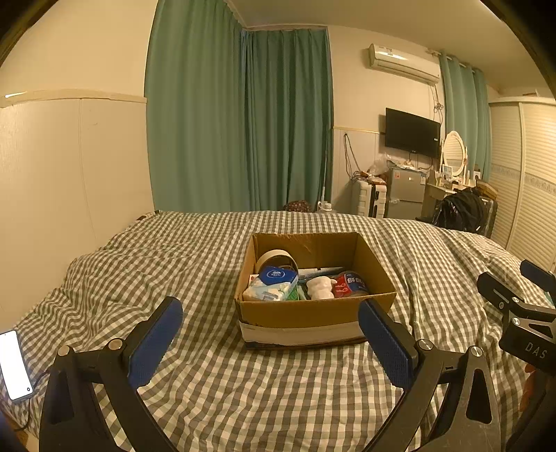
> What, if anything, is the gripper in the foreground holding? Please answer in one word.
Nothing
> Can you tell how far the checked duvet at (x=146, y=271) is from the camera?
Roughly 42.3 cm.
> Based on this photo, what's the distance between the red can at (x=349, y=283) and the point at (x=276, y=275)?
Around 13.2 cm.
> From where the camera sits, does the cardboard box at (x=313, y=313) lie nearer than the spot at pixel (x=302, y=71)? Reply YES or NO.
YES.
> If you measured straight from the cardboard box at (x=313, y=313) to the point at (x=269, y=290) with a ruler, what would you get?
About 6.3 cm apart.
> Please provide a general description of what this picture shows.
The picture shows a bedroom in which an open cardboard box of assorted items rests on a bed with checked bedding, with black and blue gripper jaws in the foreground.
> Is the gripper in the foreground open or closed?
It is open.
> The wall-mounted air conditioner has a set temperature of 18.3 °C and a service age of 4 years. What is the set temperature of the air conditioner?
18.3 °C
